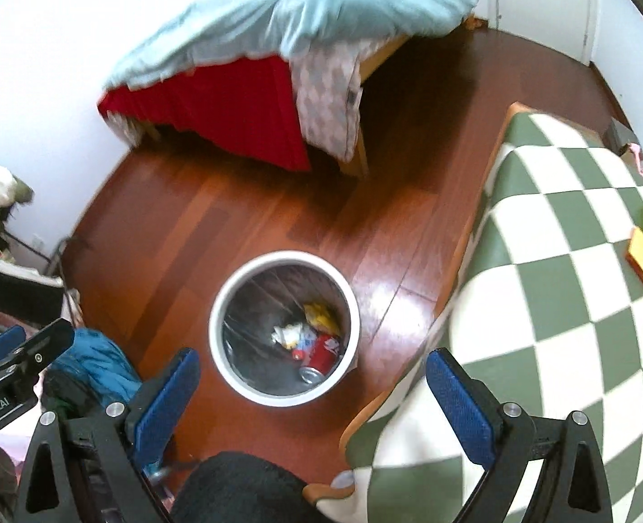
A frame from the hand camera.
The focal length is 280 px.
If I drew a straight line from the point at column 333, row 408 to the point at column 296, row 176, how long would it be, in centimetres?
From the point at column 333, row 408 to the point at column 296, row 176 it is 71.6 centimetres.
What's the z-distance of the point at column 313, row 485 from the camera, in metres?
The range from the camera to the point at column 313, row 485 is 0.239 metres.
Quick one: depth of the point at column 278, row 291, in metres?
The range from the camera to the point at column 278, row 291 is 0.535 metres.
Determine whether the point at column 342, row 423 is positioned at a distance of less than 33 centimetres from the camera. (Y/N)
N.
